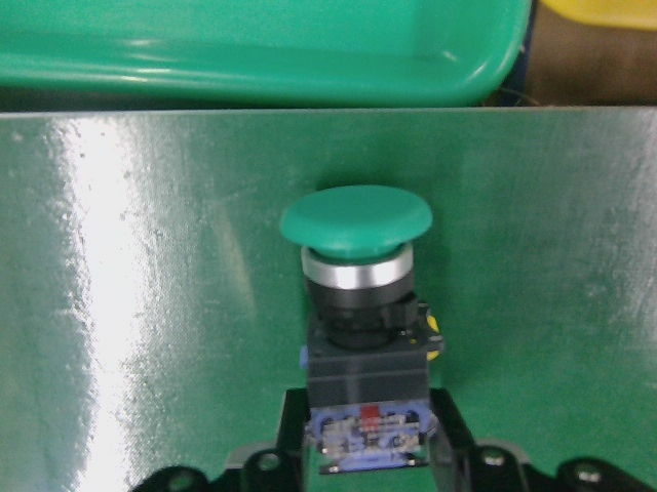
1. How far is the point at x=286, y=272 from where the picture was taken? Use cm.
15.2
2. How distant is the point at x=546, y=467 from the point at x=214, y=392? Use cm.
12.4
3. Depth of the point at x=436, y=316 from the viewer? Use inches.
6.2
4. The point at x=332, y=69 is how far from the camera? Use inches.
7.1
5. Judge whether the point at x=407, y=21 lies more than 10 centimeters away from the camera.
yes
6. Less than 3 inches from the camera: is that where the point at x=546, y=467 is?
no
